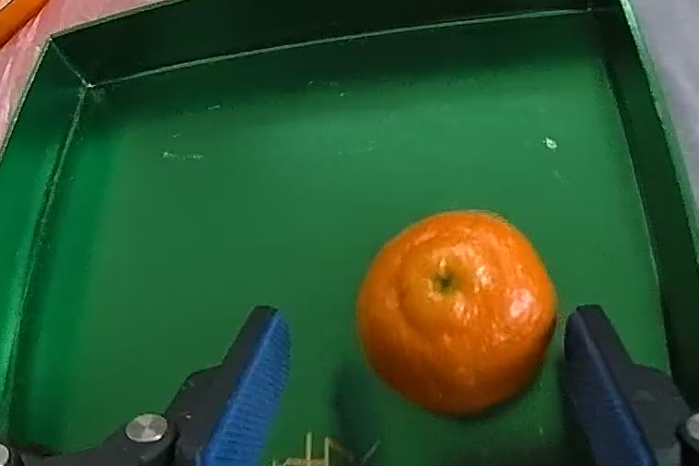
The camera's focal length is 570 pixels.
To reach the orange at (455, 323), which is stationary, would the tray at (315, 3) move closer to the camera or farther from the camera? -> closer
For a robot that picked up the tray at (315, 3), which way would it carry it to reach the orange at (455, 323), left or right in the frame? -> right
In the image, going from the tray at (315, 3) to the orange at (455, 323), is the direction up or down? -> down
